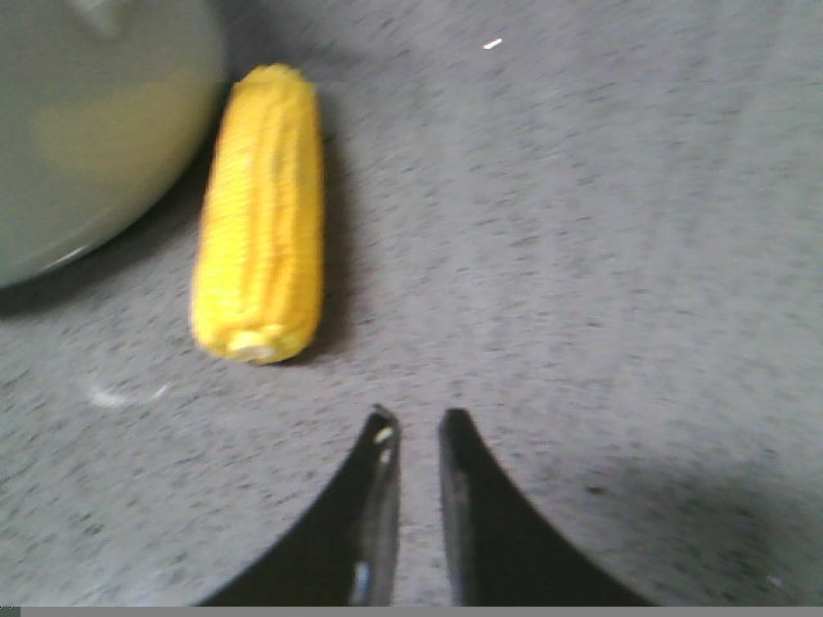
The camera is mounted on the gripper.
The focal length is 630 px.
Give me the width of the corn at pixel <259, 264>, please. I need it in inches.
2 inches
